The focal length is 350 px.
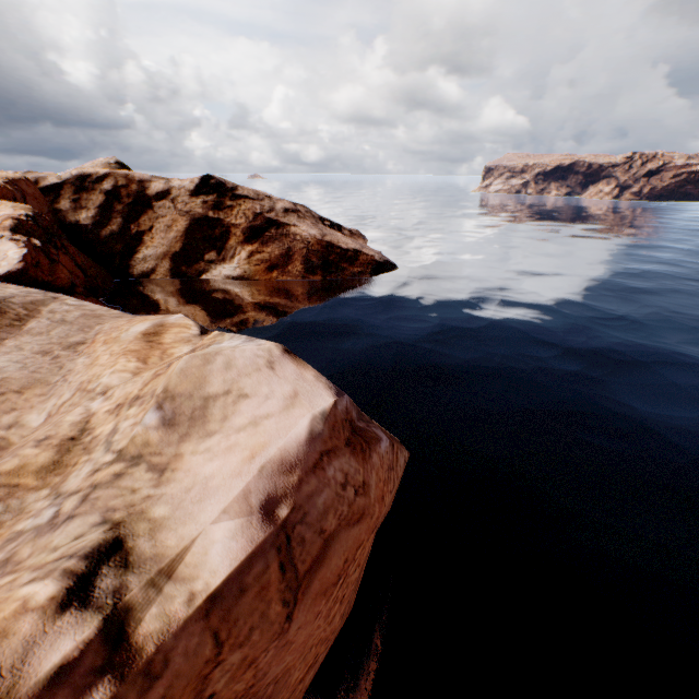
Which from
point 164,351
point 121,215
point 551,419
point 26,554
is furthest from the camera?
point 121,215

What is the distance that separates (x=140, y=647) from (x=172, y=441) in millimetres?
2329

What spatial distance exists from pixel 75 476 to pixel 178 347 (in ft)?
11.4

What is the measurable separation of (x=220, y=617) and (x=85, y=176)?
4499 centimetres

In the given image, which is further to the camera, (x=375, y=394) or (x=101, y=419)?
(x=375, y=394)

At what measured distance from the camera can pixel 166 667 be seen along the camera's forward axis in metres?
2.94

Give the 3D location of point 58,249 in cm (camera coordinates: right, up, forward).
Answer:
(-2108, 724, 2531)

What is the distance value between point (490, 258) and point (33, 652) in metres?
49.9

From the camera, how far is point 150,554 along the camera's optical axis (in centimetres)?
350

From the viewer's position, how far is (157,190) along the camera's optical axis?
3566cm

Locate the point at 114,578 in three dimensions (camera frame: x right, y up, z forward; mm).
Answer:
(-2173, -2112, 3227)

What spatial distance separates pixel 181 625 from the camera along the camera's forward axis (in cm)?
311

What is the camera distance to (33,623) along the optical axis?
2.78 meters

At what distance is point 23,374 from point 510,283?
3785 centimetres

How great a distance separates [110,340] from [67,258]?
24460 mm

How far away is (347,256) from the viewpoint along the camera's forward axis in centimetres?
3709

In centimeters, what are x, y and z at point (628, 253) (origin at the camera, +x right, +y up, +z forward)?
(3905, 1337, 4891)

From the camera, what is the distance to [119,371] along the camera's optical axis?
22.8 feet

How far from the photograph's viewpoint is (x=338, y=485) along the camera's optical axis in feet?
16.2

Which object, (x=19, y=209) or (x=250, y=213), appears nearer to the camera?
(x=19, y=209)

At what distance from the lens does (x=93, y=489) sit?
13.8 ft

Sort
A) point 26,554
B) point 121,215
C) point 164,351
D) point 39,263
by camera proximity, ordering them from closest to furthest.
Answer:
point 26,554
point 164,351
point 39,263
point 121,215

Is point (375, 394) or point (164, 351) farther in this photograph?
point (375, 394)
